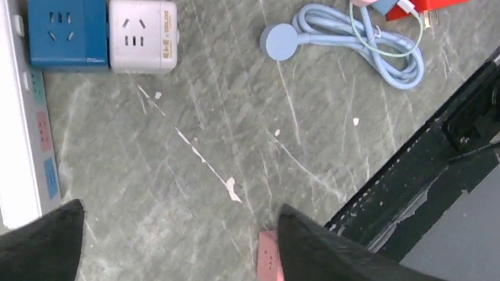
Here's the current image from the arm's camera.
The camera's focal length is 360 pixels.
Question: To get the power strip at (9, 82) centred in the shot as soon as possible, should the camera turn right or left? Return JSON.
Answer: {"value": "left"}

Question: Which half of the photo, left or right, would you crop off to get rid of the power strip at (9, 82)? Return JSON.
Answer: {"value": "left"}

